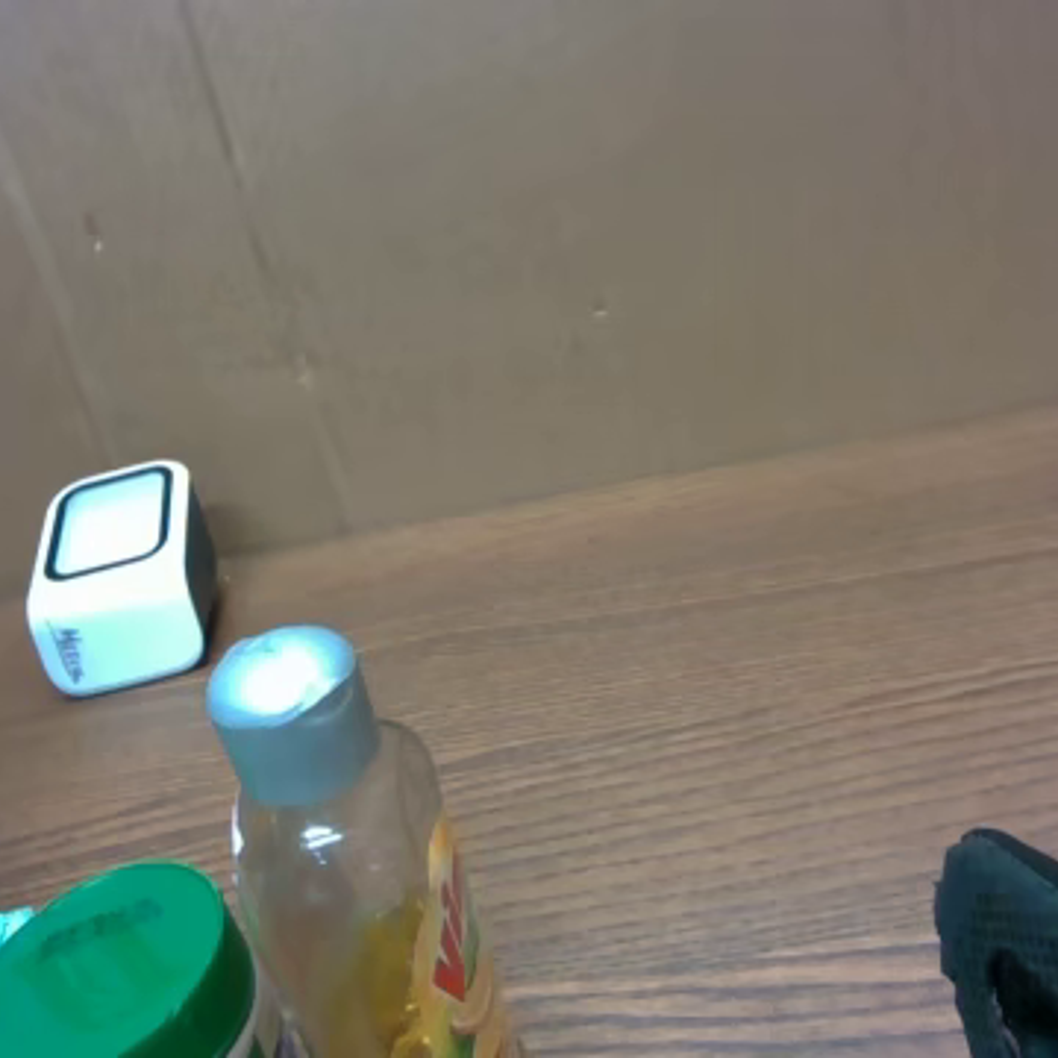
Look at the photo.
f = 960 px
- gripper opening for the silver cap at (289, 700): 3 centimeters
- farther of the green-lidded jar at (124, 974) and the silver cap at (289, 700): The green-lidded jar
